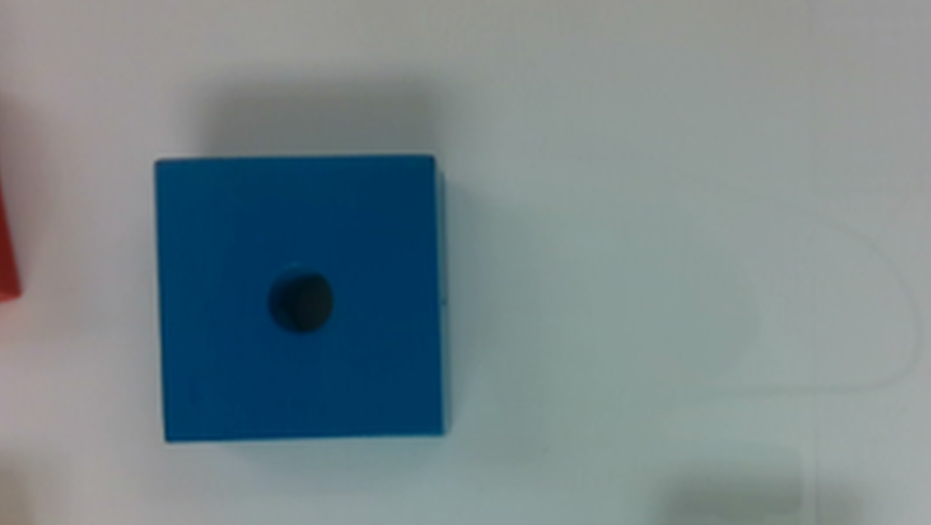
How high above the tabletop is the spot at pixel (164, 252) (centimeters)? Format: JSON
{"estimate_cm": 2.8}
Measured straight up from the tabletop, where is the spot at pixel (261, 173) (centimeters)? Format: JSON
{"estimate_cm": 2.8}
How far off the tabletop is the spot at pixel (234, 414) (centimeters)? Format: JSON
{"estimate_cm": 2.8}
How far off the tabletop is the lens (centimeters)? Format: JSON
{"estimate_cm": 29.4}
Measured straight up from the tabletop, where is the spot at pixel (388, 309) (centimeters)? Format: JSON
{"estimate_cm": 2.8}
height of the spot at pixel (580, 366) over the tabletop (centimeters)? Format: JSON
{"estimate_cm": 0.0}
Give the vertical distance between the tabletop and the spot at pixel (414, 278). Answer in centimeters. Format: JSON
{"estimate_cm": 2.8}
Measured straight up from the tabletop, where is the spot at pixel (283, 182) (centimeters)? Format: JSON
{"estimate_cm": 2.8}
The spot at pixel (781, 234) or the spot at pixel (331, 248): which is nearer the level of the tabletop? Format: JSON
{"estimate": "spot at pixel (781, 234)"}
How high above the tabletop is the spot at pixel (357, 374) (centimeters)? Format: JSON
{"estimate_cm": 2.8}
